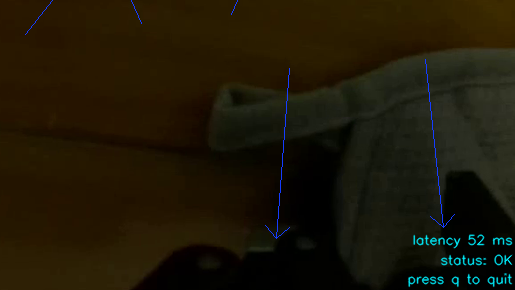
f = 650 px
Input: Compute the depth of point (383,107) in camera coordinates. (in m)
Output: Somewhere near 0.162 m.
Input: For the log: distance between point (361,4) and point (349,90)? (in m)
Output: ~0.023 m
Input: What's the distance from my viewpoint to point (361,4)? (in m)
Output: Depth: 0.165 m.
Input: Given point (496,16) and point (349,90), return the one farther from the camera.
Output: Point (496,16), it's more distant.
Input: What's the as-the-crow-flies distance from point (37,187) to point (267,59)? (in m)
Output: I get 0.060 m.
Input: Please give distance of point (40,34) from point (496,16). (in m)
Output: 0.130 m or so.
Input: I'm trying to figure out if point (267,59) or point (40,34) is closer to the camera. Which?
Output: That would be point (40,34).
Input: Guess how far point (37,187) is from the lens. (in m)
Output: Depth: 0.139 m.
